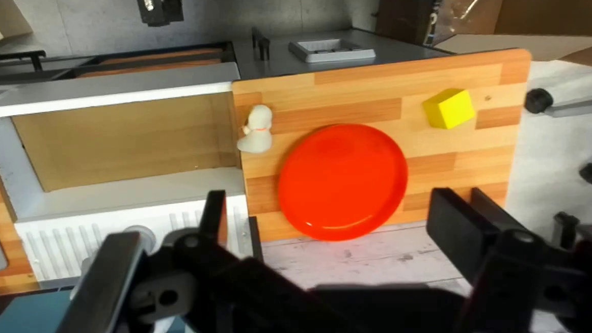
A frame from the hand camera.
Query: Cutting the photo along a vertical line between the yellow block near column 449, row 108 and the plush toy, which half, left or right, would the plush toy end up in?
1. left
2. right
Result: 1
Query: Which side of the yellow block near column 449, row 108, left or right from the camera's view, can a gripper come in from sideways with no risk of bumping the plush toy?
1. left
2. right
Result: 2
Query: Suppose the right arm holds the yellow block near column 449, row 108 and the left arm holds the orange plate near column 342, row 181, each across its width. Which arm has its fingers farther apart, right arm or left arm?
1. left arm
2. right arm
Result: 1
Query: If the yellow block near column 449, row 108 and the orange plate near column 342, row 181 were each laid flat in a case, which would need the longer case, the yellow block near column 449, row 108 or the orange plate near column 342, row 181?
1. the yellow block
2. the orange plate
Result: 2
